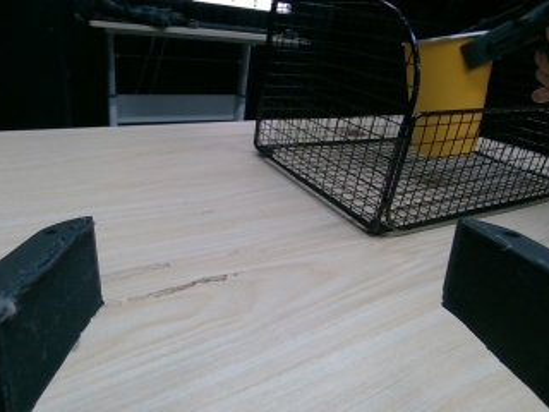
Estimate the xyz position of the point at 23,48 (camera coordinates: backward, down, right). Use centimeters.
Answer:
(-157.9, -71.5, -114.2)

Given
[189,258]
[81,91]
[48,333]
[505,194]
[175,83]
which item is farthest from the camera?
[175,83]

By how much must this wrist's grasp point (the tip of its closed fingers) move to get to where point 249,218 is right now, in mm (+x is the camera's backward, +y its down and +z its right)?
(-192, 3, -20)

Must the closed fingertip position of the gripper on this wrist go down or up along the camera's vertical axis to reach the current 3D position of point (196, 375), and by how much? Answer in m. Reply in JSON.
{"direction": "down", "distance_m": 0.070}

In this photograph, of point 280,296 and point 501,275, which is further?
point 280,296

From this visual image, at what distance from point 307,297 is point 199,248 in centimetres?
8.3

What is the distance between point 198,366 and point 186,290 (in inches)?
2.14

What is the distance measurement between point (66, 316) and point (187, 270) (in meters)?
0.17

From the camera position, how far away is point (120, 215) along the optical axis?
28.4 centimetres

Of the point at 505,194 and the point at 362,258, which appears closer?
the point at 362,258

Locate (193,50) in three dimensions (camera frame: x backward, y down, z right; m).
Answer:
(-2.047, -0.870, -0.459)

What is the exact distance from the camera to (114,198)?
0.31 m

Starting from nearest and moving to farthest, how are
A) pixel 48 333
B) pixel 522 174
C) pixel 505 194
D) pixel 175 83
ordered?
pixel 48 333
pixel 505 194
pixel 522 174
pixel 175 83

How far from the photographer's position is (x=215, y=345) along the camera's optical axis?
18.3cm

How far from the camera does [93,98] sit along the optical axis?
1.84 meters

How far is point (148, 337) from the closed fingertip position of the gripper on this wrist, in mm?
109

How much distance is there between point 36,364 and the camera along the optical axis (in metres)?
0.06

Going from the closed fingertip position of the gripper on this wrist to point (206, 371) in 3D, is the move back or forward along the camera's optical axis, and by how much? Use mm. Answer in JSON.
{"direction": "forward", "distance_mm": 56}

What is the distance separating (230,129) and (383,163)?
0.698 ft

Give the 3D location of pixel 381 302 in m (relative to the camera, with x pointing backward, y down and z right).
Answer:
(-0.233, 0.059, 0.064)

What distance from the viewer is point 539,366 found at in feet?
0.22

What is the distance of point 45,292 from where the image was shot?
0.06 m

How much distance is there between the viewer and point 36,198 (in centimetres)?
28.9

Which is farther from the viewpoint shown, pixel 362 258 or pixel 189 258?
pixel 362 258

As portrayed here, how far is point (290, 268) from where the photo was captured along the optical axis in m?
0.25

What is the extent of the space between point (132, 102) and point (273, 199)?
159.2 cm

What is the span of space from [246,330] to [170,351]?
4.1 centimetres
